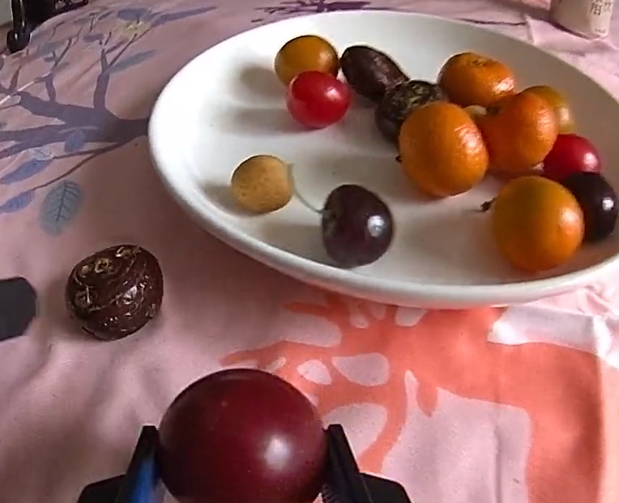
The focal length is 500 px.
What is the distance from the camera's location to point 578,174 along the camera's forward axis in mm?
192

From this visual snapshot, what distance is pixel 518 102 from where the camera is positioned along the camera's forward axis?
20.1 centimetres

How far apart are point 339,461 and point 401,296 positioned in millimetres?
61

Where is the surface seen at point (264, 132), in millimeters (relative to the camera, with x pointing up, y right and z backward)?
(64, -23, -261)

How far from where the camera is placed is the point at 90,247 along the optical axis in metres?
0.216

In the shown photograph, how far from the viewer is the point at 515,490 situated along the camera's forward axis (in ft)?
0.438

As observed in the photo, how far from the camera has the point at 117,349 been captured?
0.577 ft

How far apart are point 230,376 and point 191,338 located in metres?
0.074

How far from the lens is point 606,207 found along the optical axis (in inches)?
7.13

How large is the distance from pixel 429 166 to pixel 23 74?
15.51 inches

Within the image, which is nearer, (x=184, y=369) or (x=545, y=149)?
(x=184, y=369)

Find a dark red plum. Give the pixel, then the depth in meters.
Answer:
(244, 453), 0.096 meters

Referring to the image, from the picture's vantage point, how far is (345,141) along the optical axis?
0.832 ft

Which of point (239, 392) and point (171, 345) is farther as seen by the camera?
point (171, 345)

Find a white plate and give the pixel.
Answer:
(415, 270)

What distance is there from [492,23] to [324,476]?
16.66 inches

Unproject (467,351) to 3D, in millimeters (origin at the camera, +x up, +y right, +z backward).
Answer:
(-34, 58, -172)

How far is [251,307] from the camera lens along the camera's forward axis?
0.188m

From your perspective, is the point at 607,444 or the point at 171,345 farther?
the point at 171,345
